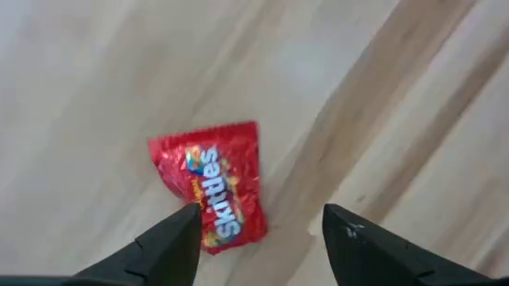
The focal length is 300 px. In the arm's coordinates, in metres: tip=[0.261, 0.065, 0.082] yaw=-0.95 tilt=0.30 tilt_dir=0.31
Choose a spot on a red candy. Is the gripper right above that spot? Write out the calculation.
Red candy: at (215, 187)
Spot straight below the gripper: (243, 188)
Offset right in the image ≈ -0.018 m
Offset up in the image ≈ 0.002 m
Image right, in the arm's axes = (cos(yaw), sin(yaw)) = (cos(-0.95), sin(-0.95)) = (0.582, -0.813)
Image up, in the arm's axes = (-sin(yaw), cos(yaw)) = (0.813, 0.582)
Move = offset right * image right + offset up * image up = -0.018 * (0.582, -0.813) + 0.002 * (0.813, 0.582) = (-0.009, 0.016) m
Goal = tip + move = (0.261, 0.065) + (-0.009, 0.016) = (0.252, 0.081) m
Length of the move = sqrt((-0.009)^2 + 0.016^2) = 0.018 m
Lined up (within 0.02 m)? 0.018 < 0.02, so yes
